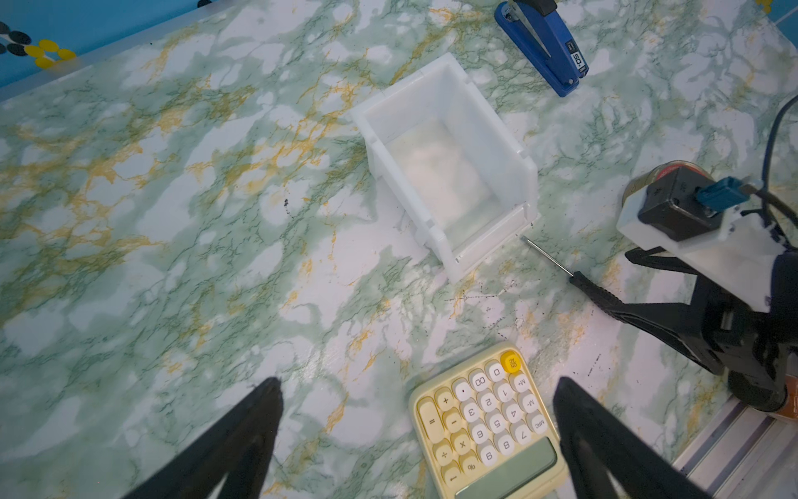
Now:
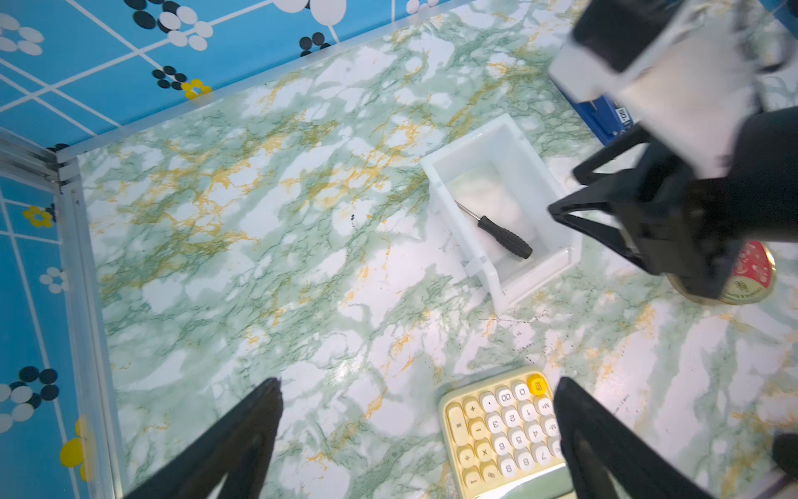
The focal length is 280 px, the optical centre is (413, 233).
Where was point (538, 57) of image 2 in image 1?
[484, 1]
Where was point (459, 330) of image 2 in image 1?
[424, 315]
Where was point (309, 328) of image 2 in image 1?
[245, 342]
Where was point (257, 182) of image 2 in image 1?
[154, 171]
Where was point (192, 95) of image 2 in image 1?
[45, 62]
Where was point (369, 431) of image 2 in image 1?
[332, 445]
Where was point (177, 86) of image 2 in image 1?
[19, 50]
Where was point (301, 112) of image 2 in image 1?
[205, 77]
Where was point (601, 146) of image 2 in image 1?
[557, 97]
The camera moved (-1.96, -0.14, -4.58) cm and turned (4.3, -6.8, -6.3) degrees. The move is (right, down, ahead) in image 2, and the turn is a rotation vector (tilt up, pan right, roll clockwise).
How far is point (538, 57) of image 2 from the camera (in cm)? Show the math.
In image 1: (484, 1)
Lens distortion: small, but non-square pixels can throw off triangulation
Depth by eye: about 44.6 cm
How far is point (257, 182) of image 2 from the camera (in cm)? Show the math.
In image 1: (154, 171)
Lens distortion: small
Without the rotation = (154, 171) rotated by (-4.3, 6.8, 6.3) degrees = (219, 174)
Disparity in x = 219 - 257 = -38 px
Pixels from centre = 219 - 413 = -194 px
Depth = (focal length * move right - pixels from centre * move ahead) / disparity = (280 * (-1.96) - (-194) * (-4.58)) / (-38) = (-548.8 - 888.52) / (-38) = -1437.32 / (-38) = 37.8 cm
